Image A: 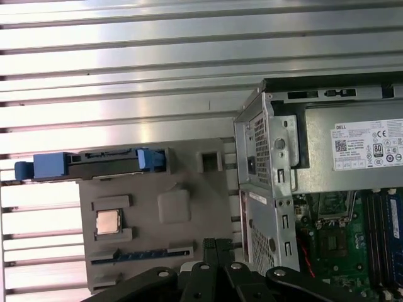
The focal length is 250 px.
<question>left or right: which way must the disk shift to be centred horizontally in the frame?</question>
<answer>right</answer>
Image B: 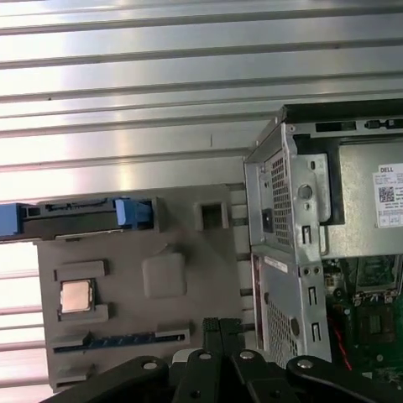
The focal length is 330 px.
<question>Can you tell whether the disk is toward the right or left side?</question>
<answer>left</answer>
